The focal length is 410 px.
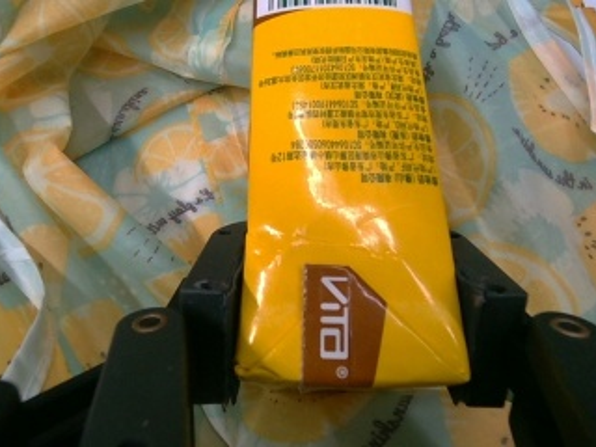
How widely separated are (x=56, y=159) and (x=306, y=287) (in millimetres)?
85

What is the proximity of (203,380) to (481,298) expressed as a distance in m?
0.050

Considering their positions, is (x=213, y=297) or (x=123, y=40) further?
(x=123, y=40)

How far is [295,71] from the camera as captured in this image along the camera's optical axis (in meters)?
0.076

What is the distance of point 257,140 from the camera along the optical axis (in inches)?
2.86

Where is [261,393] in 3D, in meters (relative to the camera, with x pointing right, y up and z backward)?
(-0.010, -0.049, -0.115)

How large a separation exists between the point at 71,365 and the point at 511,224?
0.126 m

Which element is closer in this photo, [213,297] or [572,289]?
[213,297]

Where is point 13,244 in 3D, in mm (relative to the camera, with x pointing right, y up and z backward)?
(-70, -5, -99)

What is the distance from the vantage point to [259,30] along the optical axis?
83mm

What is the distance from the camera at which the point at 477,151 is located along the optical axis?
13.1cm

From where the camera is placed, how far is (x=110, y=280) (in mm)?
109

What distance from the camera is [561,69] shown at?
14.3 centimetres

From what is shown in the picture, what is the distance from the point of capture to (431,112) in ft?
0.467

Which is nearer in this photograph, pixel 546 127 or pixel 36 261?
pixel 36 261

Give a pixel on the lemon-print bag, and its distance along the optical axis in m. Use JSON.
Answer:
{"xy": [40, 168], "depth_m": 0.107}

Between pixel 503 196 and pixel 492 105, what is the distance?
30 mm

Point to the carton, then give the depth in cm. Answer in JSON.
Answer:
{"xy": [347, 187], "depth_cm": 6.7}

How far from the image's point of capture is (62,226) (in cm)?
10.7
